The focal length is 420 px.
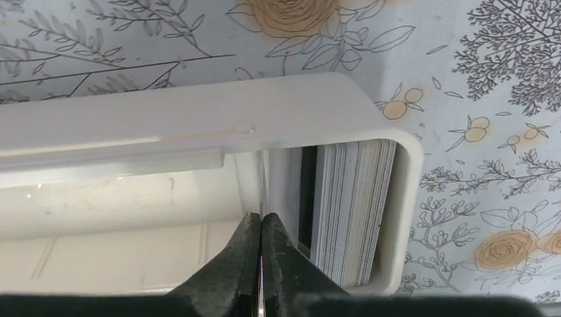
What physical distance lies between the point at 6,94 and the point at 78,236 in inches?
3.32

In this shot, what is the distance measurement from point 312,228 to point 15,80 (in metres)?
0.146

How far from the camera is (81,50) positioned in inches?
6.94

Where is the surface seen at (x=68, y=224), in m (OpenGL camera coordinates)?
(-0.116, -0.036, -0.223)

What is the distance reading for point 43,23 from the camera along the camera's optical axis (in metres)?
0.169

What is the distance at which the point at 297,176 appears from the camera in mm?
171

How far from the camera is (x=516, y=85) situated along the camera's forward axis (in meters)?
0.205

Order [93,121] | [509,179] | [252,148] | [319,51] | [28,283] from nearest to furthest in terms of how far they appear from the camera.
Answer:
[252,148] → [93,121] → [319,51] → [28,283] → [509,179]

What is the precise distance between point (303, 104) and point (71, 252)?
152mm

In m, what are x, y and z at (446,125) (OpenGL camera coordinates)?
(0.084, 0.016, -0.216)

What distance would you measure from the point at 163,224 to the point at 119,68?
89mm

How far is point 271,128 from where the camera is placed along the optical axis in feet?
0.471

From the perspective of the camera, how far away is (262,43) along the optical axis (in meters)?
0.182

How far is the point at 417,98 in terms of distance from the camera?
20.5 cm

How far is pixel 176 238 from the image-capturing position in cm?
22.4

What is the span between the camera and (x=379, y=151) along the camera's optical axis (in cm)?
15.2

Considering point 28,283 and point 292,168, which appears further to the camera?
point 28,283

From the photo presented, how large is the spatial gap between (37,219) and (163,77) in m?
0.110

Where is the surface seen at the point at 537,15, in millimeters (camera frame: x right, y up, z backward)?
(110, 62, -186)

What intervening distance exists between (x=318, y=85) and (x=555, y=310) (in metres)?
0.287

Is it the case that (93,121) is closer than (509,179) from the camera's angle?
Yes

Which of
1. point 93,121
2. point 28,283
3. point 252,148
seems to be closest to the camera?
point 252,148

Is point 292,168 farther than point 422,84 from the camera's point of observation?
No
